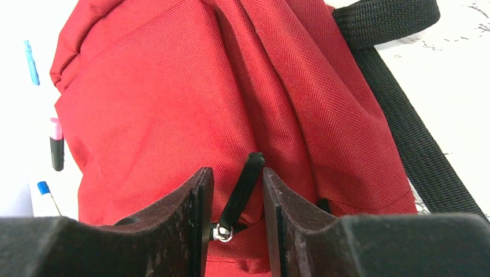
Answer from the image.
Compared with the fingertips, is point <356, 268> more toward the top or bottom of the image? Point <356, 268> is nearer the bottom of the image than the fingertips.
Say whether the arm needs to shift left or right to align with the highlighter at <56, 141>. To reach the highlighter at <56, 141>, the hand has to go left.
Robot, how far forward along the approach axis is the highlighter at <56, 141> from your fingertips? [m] Only counting the approach direction, the highlighter at <56, 141> is forward of the fingertip plane by 0.199 meters.
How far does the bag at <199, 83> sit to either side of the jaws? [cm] The off-center distance of the bag at <199, 83> from the gripper centerline is 2.4 centimeters to the left.
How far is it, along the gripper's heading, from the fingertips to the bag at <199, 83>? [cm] Measured along the approach axis, the fingertips are short of the bag at <199, 83> by 4.7 centimeters.
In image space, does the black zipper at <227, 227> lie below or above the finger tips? The black zipper at <227, 227> appears below the finger tips in the photo.
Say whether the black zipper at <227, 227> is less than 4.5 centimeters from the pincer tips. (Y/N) Y
